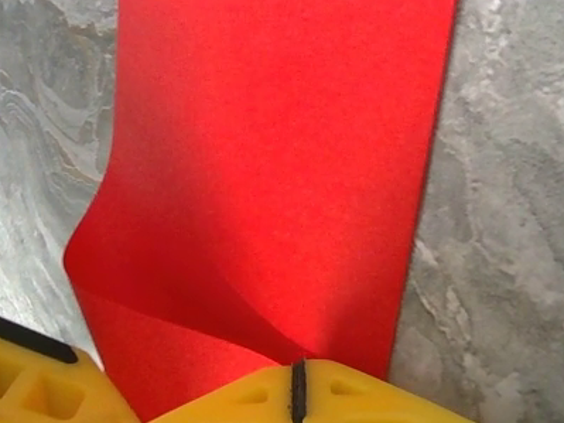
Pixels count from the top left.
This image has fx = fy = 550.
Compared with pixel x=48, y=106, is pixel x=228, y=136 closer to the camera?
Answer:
yep
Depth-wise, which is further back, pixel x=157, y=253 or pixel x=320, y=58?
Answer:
pixel x=157, y=253
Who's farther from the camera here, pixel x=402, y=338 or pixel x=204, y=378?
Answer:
pixel x=204, y=378
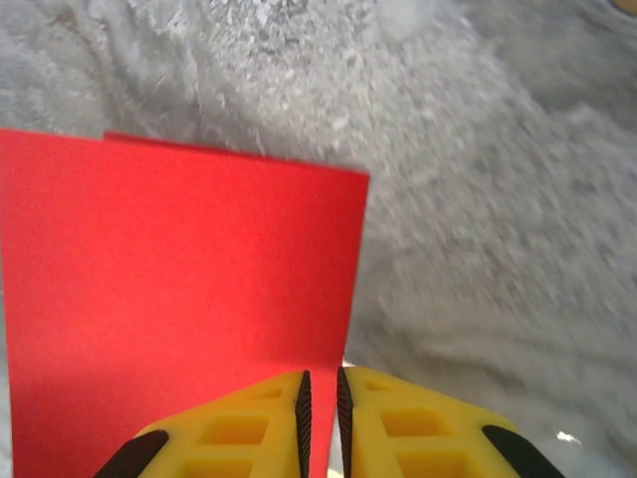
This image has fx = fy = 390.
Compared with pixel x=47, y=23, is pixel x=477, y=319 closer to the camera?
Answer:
yep
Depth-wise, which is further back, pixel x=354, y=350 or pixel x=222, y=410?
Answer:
pixel x=354, y=350
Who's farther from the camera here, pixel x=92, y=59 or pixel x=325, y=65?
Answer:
pixel x=92, y=59
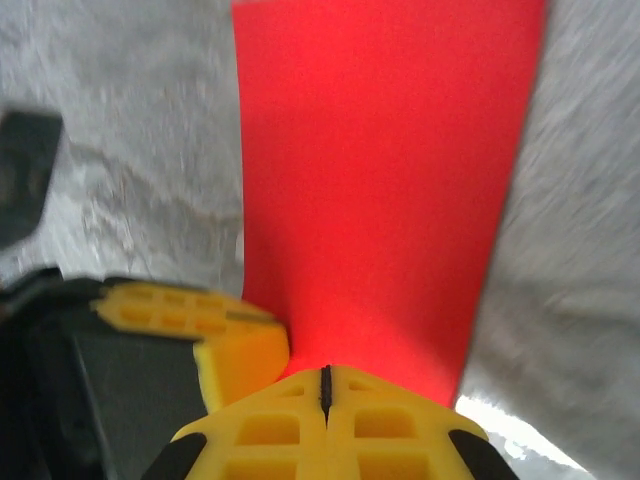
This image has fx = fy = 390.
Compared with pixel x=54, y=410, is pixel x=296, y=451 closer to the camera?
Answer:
yep
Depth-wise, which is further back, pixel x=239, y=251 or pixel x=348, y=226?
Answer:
pixel x=239, y=251
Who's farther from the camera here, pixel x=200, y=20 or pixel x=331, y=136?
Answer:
pixel x=200, y=20
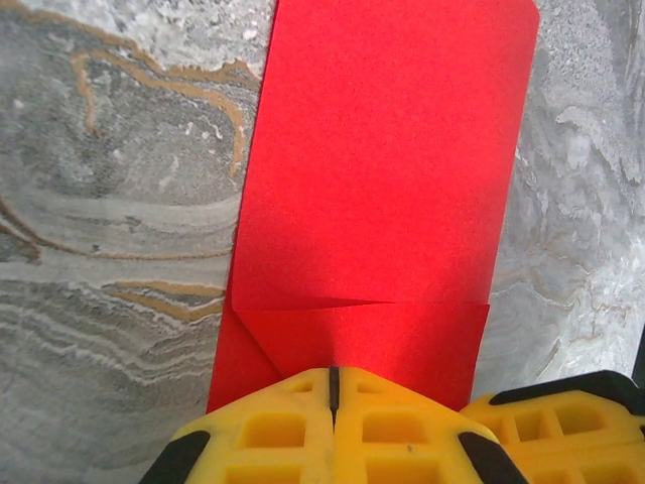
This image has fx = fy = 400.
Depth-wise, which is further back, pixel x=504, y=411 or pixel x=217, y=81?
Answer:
pixel x=504, y=411
